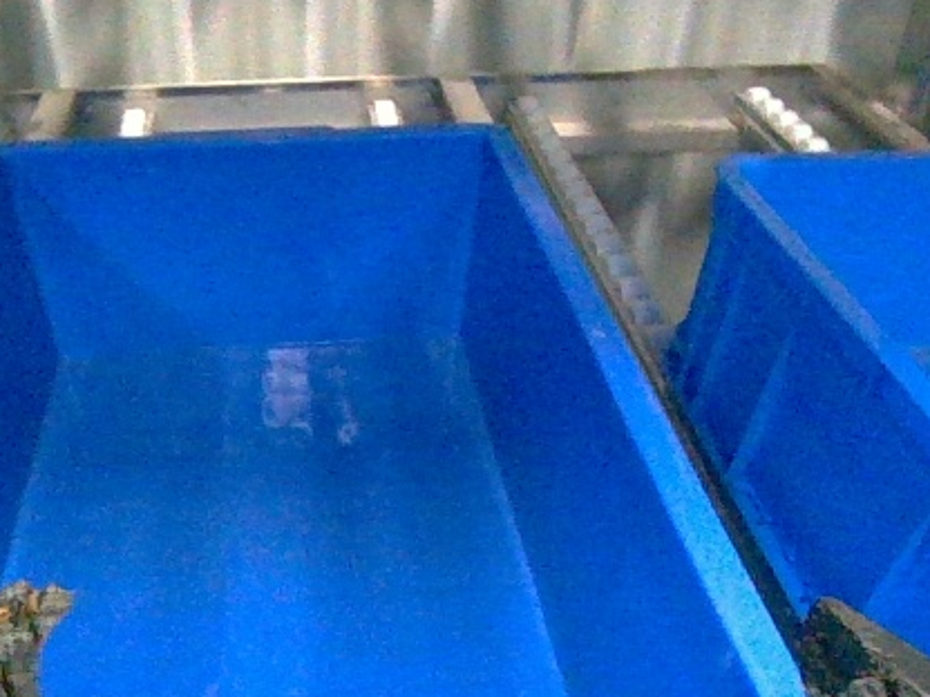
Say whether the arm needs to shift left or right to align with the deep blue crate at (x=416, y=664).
right
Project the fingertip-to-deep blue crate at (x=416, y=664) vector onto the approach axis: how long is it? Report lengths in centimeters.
28.3 cm
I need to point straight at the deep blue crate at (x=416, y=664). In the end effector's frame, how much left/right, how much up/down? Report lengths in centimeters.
3.1 cm right, 29.4 cm down
